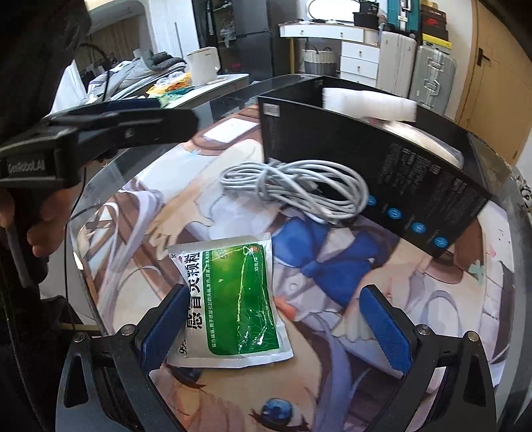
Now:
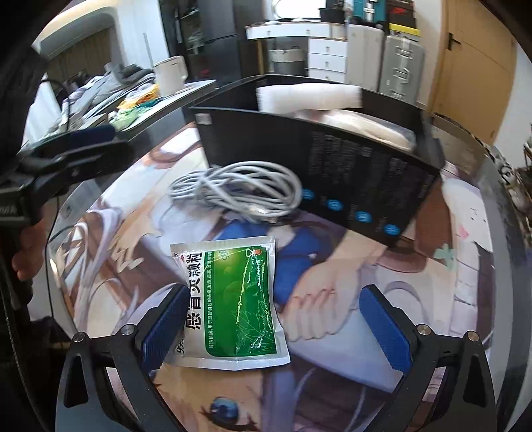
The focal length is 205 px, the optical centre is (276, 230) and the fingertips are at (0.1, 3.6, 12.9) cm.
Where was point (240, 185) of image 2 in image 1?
[305, 183]
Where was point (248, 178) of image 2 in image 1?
[323, 177]
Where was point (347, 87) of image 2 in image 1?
[405, 101]
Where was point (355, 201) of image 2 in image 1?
[416, 213]
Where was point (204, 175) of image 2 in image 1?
[269, 167]
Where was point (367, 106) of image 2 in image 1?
[419, 121]
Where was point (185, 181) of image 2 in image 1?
[240, 171]
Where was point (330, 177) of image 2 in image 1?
[398, 187]
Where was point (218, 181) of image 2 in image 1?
[285, 176]
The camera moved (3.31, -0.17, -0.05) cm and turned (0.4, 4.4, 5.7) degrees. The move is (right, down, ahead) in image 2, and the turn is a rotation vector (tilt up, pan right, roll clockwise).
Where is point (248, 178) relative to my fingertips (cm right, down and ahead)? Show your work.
Same point in image 1: (323, 177)
Lens distortion: small
With the camera's turn undone = (323, 177) rotated by (-0.4, -4.4, -5.7) degrees = (301, 176)
Shift in x = 301 - 248 = 53 px
Pixels from centre = 301 - 276 = 25 px
Depth = (focal length * move right - pixels from centre * move ahead) / shift = (205 * 3.31 - 25 * (-0.05)) / 53 = (678.55 - (-1.25)) / 53 = 679.8 / 53 = 12.8 cm
Right of the camera ~ -1.8 cm
Down from the camera ~ -3.4 cm
From the fingertips = (right, down, depth) - fingertips = (-1.8, -3.4, 12.8) - (0.1, 3.6, 12.9) = (-1.9, -7.0, -0.1) cm
Between the fingers? no
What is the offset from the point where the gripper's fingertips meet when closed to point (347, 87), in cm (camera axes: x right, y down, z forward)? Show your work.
Same point in image 1: (405, 101)
Lens distortion: too large to triangulate
Estimated depth ~ 14.1 cm
Right of the camera ~ 6.4 cm
Down from the camera ~ -12.7 cm
From the fingertips = (right, down, depth) - fingertips = (6.4, -12.7, 14.1) - (0.1, 3.6, 12.9) = (6.3, -16.3, 1.2) cm
Between the fingers? no
